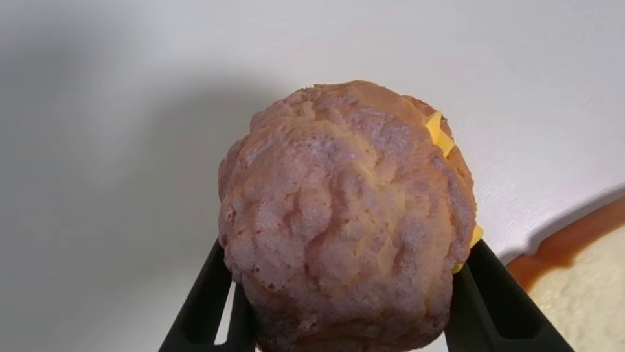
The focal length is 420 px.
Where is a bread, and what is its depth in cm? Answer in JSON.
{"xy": [348, 203], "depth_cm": 8.0}
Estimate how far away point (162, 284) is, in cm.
21.6
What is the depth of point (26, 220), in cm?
21.5
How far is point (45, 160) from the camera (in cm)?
21.1
